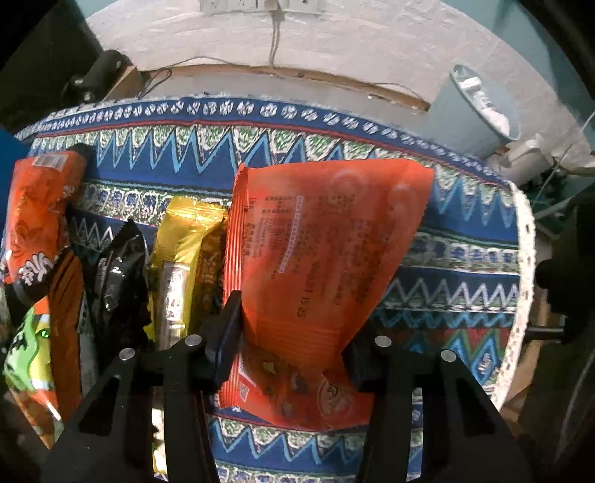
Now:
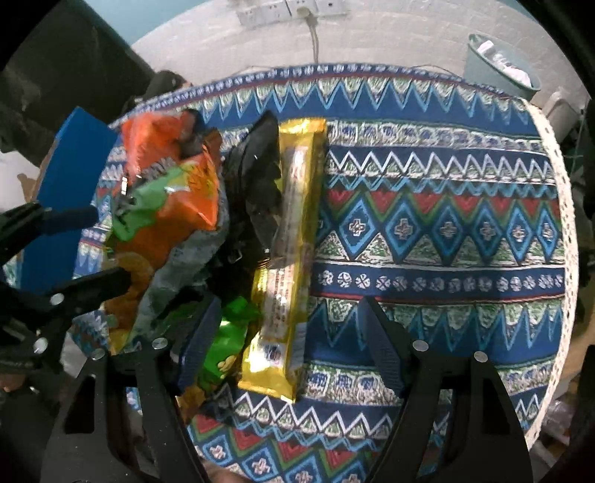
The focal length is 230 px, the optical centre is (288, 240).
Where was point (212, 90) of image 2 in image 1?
[110, 118]
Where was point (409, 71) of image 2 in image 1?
[373, 130]
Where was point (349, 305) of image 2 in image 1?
[241, 426]
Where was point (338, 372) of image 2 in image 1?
[236, 469]
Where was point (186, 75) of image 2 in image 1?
[134, 57]
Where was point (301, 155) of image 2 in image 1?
[180, 281]
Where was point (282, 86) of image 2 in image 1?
[185, 129]
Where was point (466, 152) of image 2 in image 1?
[420, 273]
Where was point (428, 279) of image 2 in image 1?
hidden
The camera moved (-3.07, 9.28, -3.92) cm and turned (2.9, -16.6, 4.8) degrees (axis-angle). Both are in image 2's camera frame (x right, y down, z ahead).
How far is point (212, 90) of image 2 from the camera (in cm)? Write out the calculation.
Match in image 1: (110, 118)
Lens distortion: too large to triangulate
Estimated depth ≈ 22.7 cm
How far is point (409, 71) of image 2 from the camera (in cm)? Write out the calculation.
Match in image 1: (373, 130)
Lens distortion: too large to triangulate
Estimated depth ≈ 15.7 cm
